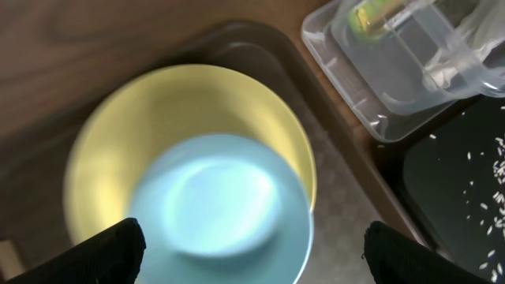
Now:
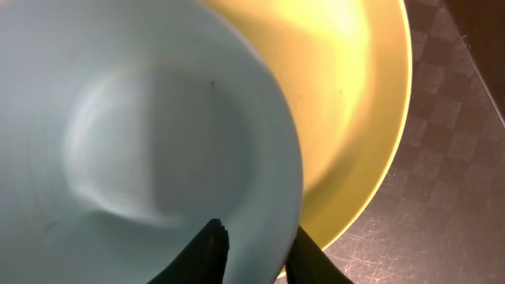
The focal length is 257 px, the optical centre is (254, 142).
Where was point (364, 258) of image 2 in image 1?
out of view
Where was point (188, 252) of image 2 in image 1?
on the gripper
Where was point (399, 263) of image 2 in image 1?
out of view
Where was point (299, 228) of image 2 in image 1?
on the gripper
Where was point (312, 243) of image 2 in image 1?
on the gripper
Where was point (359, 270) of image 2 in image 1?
out of view
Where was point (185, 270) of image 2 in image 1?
on the gripper
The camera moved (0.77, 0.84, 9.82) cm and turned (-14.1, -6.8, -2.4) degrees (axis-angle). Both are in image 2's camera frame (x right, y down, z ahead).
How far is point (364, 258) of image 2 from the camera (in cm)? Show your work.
Same point in image 1: out of view, so can't triangulate
Depth ≈ 12.8 cm
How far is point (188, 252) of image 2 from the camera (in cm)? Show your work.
Same point in image 1: it moves with the camera, so can't triangulate
Depth ≈ 6.8 cm
